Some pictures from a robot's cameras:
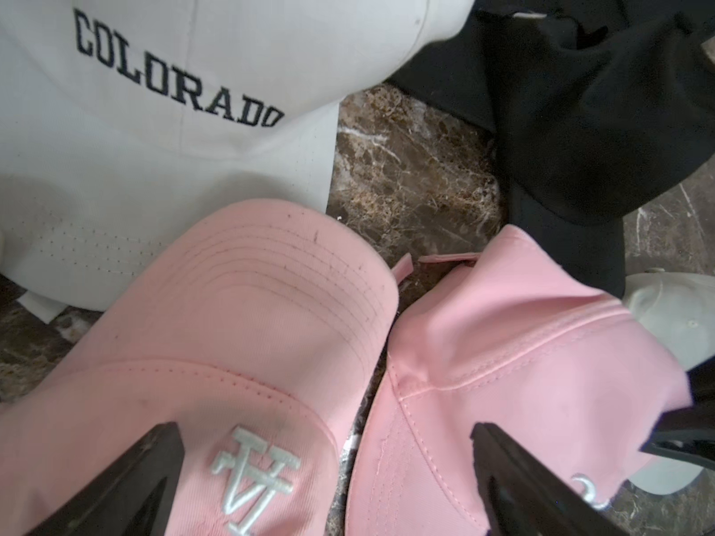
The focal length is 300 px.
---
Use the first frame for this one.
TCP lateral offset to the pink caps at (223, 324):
left by 39 millimeters
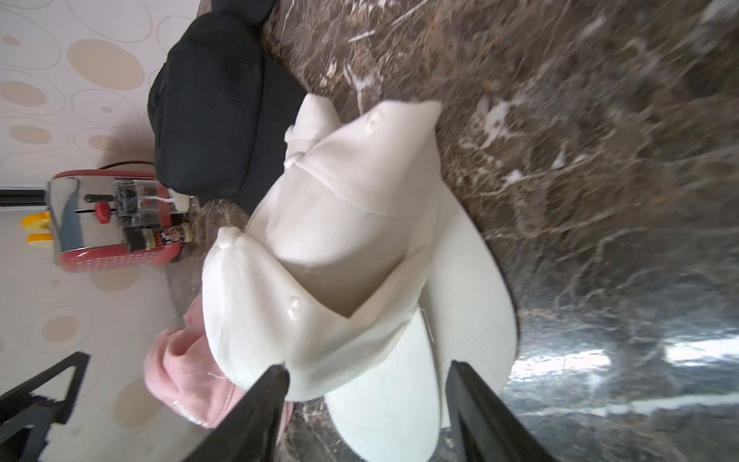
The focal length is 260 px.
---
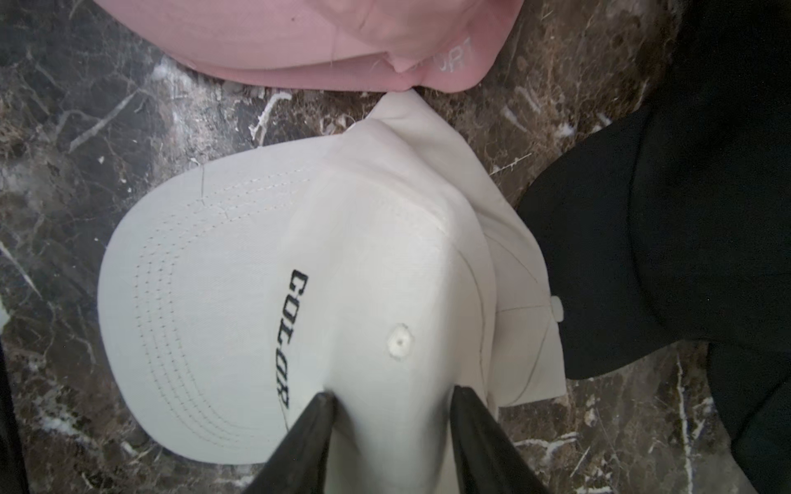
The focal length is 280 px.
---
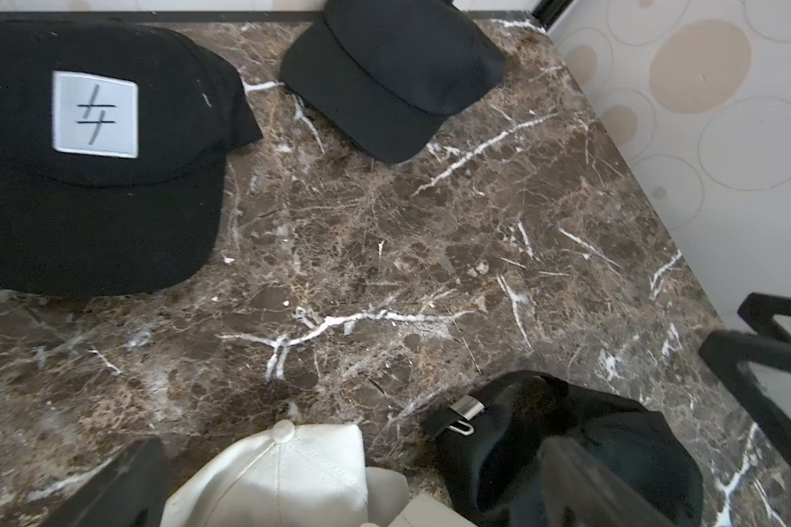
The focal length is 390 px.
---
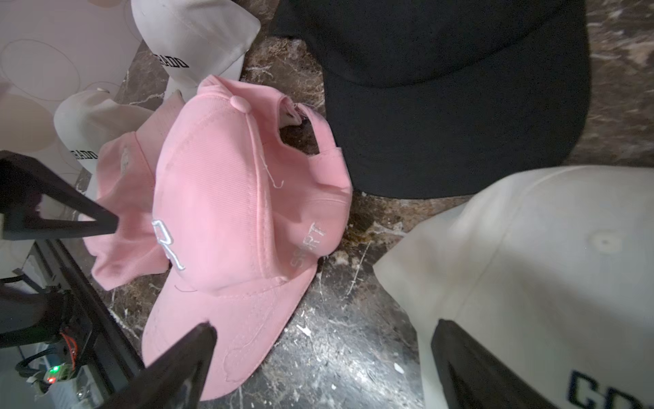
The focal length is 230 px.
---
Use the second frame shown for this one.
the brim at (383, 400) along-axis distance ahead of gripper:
80 millimeters
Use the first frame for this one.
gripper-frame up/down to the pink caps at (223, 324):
up by 17 millimeters
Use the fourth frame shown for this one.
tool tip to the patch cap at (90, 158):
266 millimeters
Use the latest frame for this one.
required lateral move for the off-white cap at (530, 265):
right
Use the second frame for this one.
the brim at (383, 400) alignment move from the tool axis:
right by 13 millimeters, then down by 142 millimeters
